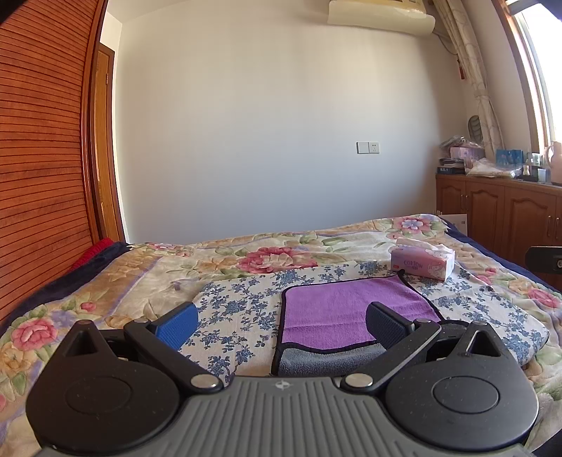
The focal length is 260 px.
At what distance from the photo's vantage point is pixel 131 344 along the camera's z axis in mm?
80

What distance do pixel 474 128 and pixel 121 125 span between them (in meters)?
2.830

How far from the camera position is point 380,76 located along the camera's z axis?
62.23 inches

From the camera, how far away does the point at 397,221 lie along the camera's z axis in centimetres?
110.8

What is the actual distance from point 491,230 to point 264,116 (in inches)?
65.56

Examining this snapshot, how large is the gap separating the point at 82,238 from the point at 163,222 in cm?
108.8

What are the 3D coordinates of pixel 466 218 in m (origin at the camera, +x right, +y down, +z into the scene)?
(1.240, -0.168, 1.449)

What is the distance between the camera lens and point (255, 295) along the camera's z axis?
1.917 ft

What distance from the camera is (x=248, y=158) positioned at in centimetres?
173.8

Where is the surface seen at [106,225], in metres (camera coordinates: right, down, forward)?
(-1.275, -0.129, 1.576)

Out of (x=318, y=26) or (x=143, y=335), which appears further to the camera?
(x=318, y=26)

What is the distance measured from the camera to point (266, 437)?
0.137 ft

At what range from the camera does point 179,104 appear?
63.04 inches

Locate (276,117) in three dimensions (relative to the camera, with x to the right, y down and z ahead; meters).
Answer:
(-0.046, -0.866, 1.665)

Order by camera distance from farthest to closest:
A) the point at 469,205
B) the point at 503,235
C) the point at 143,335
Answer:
the point at 469,205
the point at 503,235
the point at 143,335

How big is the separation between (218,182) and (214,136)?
33.4cm

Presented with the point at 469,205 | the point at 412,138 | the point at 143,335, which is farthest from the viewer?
the point at 412,138

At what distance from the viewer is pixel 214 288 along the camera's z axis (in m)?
0.637

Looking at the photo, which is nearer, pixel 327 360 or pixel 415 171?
pixel 327 360

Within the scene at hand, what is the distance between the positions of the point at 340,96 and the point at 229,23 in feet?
3.424

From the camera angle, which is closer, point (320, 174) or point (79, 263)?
point (79, 263)

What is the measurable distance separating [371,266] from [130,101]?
2051 millimetres

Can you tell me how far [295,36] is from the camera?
148.4 centimetres
